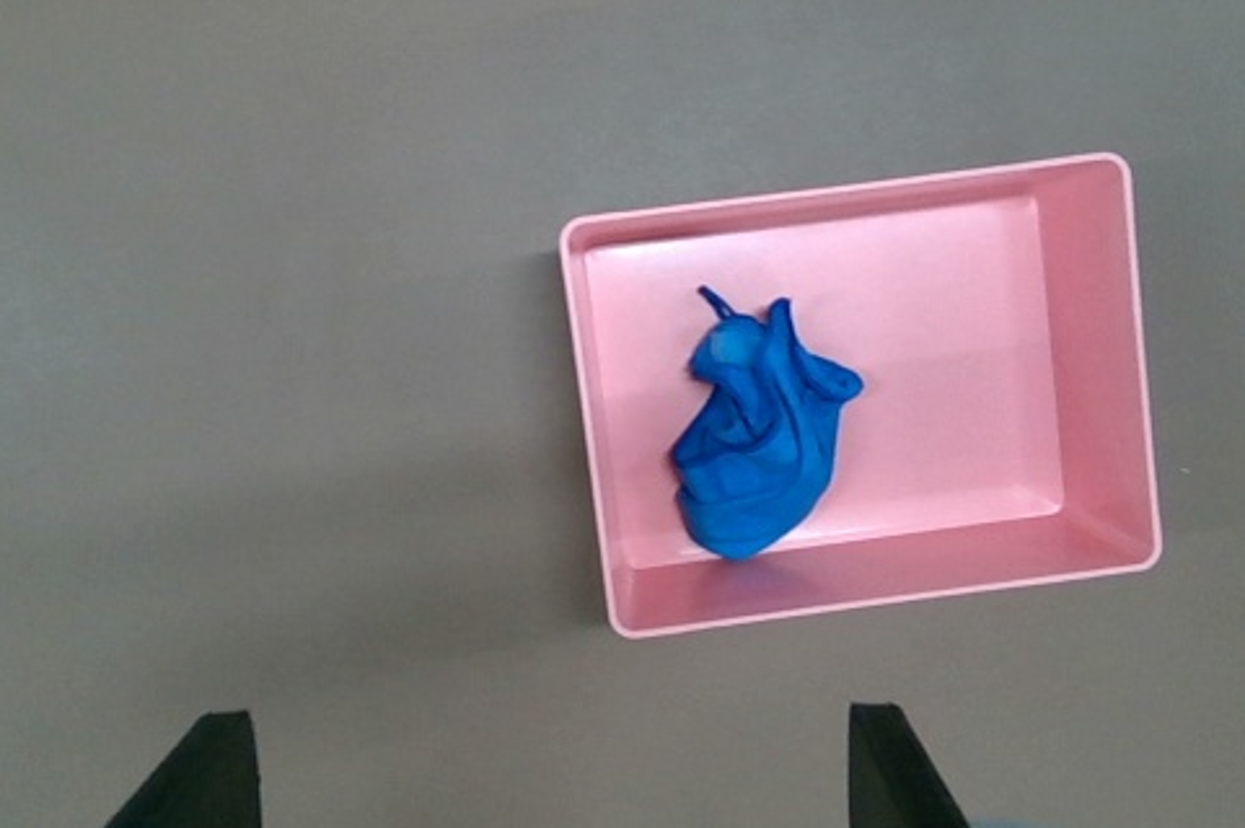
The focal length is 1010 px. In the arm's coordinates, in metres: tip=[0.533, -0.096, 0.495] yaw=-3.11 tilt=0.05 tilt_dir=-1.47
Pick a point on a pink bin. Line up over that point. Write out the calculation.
Pink bin: at (594, 461)
Where the gripper would land: (598, 410)
Gap right in the picture ≈ -0.003 m
Gap up in the picture ≈ -0.024 m
Picture right, in the arm's axes = (cos(yaw), sin(yaw)) = (cos(-3.11), sin(-3.11)) = (-1.000, -0.032)
Picture up, in the arm's axes = (-sin(yaw), cos(yaw)) = (0.032, -1.000)
Move = gap right × picture right + gap up × picture up = -0.003 × (-1.000, -0.032) + (-0.024) × (0.032, -1.000) = (0.002, 0.024) m
Goal = tip + move = (0.533, -0.096) + (0.002, 0.024) = (0.535, -0.072) m
Distance to move = √(0.002² + 0.024²) = 0.024 m
Already lined up (within 0.02 m)? 0.024 ≥ 0.02, so no
